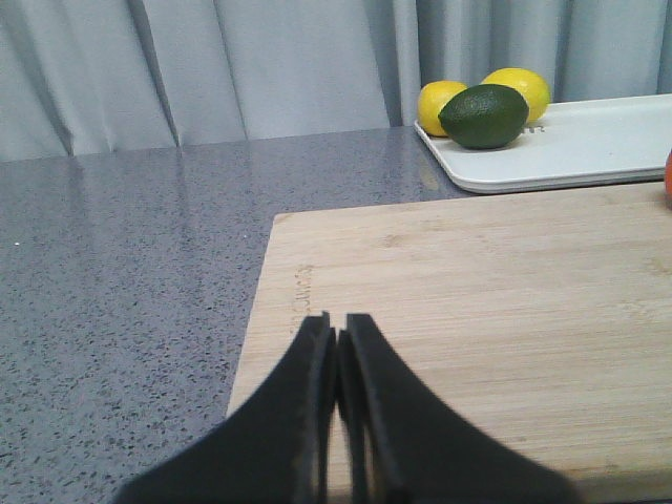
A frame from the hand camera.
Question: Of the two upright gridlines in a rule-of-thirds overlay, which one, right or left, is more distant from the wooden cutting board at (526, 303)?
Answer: left

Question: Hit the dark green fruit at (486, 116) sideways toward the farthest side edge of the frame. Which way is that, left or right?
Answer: left

